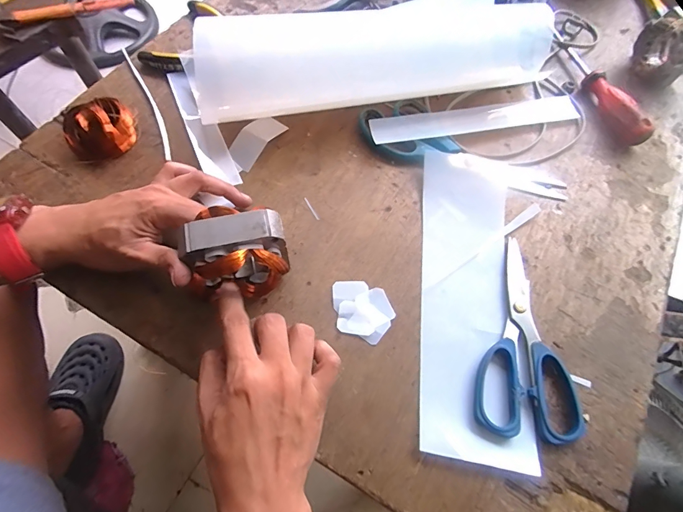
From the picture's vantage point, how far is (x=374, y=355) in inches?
12.84

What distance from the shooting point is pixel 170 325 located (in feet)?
1.069

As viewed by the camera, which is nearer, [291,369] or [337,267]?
[291,369]

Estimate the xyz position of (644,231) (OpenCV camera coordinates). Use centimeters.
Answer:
(31.6, -2.6, 39.6)

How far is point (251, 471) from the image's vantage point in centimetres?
24.2

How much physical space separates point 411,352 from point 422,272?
0.254 feet

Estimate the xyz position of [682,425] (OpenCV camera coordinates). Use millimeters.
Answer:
(722, 359, 801)

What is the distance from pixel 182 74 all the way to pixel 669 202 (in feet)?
1.867

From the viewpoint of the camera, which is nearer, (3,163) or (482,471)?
(482,471)

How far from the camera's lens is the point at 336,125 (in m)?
0.430

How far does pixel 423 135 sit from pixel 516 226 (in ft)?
0.454

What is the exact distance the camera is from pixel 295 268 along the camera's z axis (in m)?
0.357

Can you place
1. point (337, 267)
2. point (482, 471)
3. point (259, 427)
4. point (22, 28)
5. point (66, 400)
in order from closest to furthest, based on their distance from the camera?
point (259, 427), point (482, 471), point (337, 267), point (66, 400), point (22, 28)

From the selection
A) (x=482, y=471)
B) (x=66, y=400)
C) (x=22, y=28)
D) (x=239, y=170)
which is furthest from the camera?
(x=22, y=28)

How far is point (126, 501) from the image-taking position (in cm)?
67.8

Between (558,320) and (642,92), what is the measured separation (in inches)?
14.29

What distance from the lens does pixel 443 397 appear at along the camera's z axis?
1.023 feet

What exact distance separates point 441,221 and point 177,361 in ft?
0.906

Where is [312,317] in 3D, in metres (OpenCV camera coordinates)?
(-0.026, 0.055, 0.338)

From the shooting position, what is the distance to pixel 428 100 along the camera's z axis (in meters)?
0.447

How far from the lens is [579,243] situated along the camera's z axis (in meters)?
0.385

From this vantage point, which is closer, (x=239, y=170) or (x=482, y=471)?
(x=482, y=471)

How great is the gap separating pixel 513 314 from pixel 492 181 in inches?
5.87
